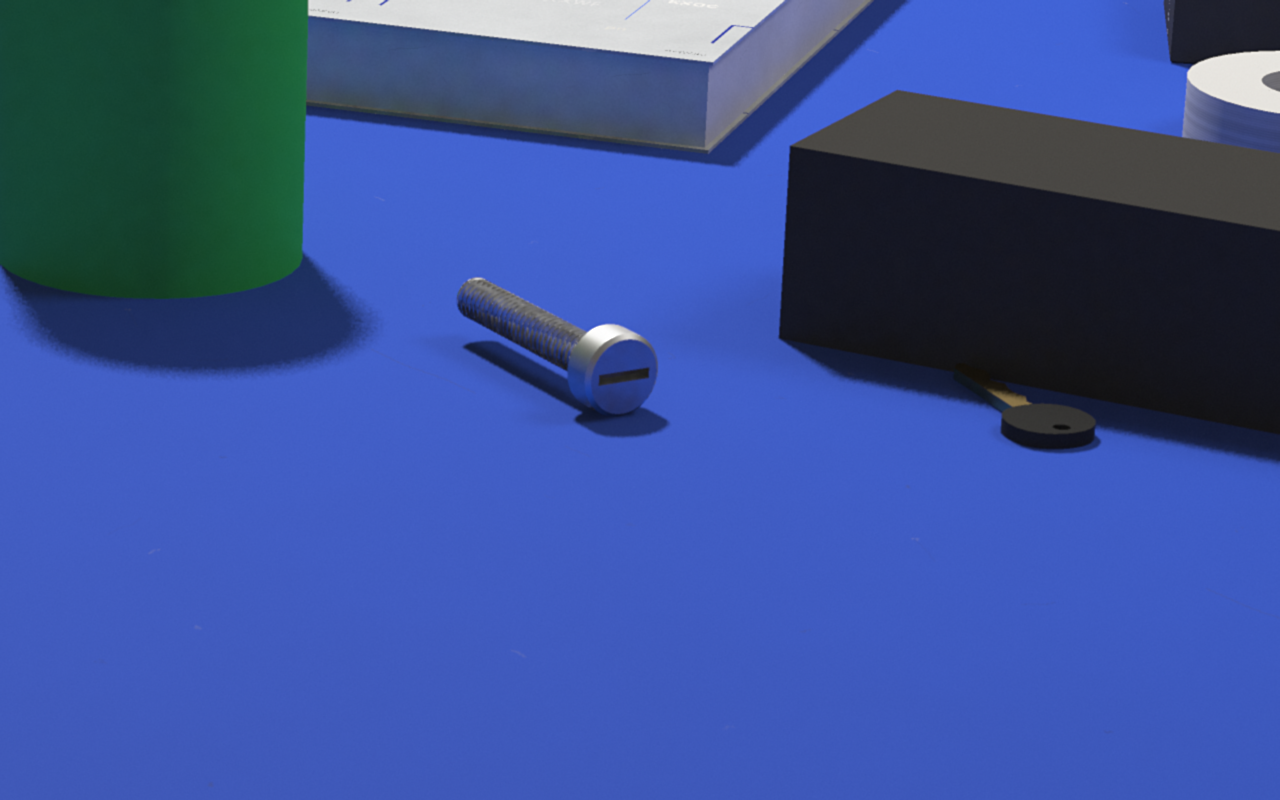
Looking through the camera, the point at <752, 423> is about 103.5 cm away.
The distance from the camera to the key at <1029, 416> is 103.7 cm.
Between the point at <493, 81> and the point at <832, 165>, the greater distance from the camera belongs to the point at <493, 81>.
